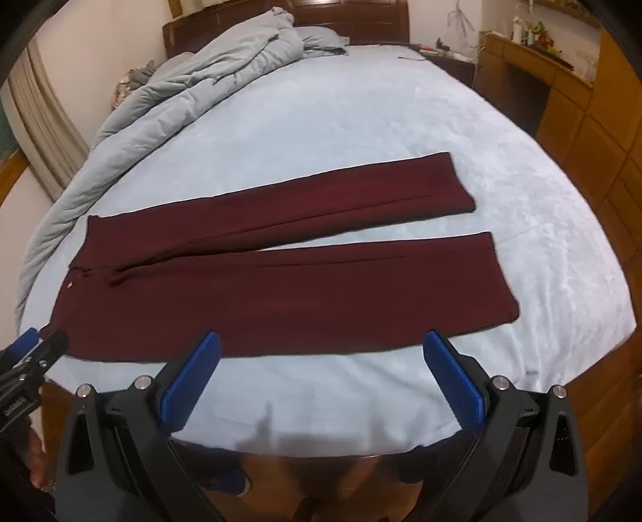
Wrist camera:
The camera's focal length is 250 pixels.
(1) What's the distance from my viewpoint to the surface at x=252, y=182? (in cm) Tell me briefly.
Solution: The distance from the camera to the surface at x=252, y=182 is 45.5 centimetres.
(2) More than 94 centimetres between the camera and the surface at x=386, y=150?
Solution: No
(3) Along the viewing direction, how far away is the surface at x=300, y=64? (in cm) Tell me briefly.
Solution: The surface at x=300, y=64 is at a depth of 94.3 centimetres.
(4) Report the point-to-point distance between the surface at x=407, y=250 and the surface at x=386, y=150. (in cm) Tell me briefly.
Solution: The surface at x=407, y=250 and the surface at x=386, y=150 sit about 26.4 centimetres from each other.
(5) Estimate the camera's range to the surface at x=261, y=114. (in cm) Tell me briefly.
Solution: The distance between the lens and the surface at x=261, y=114 is 65.9 centimetres.
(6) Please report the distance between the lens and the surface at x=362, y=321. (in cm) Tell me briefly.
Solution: Relative to the camera, the surface at x=362, y=321 sits at a depth of 26.7 centimetres.
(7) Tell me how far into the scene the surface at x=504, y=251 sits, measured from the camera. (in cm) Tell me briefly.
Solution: The surface at x=504, y=251 sits 29.2 centimetres from the camera.
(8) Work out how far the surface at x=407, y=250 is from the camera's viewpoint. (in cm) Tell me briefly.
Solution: The surface at x=407, y=250 sits 31.0 centimetres from the camera.
